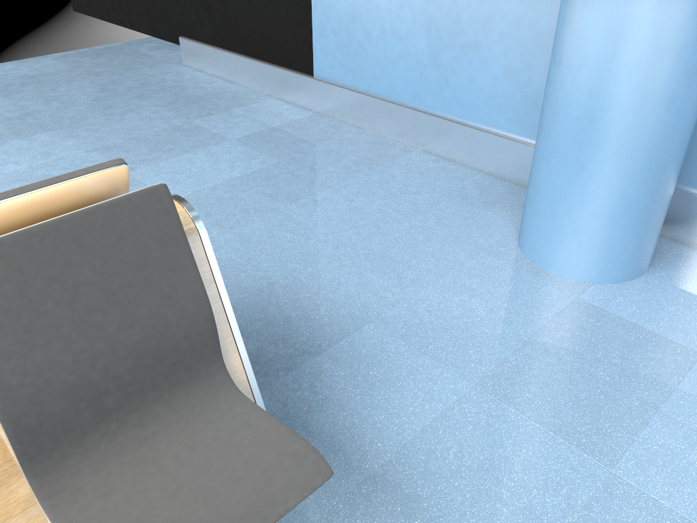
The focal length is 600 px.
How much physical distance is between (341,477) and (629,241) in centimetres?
156

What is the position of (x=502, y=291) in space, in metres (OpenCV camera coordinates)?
(0.65, 0.13, 2.55)

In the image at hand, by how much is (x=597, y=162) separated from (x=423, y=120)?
158 centimetres

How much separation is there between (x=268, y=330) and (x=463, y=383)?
762 millimetres

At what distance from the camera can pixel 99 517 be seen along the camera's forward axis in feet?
4.00

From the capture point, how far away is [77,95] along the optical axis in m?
4.76

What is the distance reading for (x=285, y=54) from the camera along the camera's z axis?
5.02 m

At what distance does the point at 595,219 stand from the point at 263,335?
1.41 m

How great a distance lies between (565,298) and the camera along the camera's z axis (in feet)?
8.23

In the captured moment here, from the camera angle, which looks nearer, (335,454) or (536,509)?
(536,509)

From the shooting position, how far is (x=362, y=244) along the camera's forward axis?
2871mm

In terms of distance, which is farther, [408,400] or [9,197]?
[408,400]

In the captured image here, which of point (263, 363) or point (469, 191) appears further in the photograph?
point (469, 191)

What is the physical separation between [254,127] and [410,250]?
1875 millimetres

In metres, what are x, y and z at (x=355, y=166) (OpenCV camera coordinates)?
(0.04, -0.57, 3.63)

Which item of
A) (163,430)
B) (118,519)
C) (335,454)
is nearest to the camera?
(118,519)

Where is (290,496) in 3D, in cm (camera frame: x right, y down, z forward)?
(-12, 49, 126)

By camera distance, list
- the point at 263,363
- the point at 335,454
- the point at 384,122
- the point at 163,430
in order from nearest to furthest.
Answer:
the point at 163,430, the point at 335,454, the point at 263,363, the point at 384,122

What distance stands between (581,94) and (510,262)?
0.80 m

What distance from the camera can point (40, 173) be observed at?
11.6 ft

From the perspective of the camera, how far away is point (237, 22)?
5.32m

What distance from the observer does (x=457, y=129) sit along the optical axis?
358 centimetres

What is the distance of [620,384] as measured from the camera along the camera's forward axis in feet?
6.85
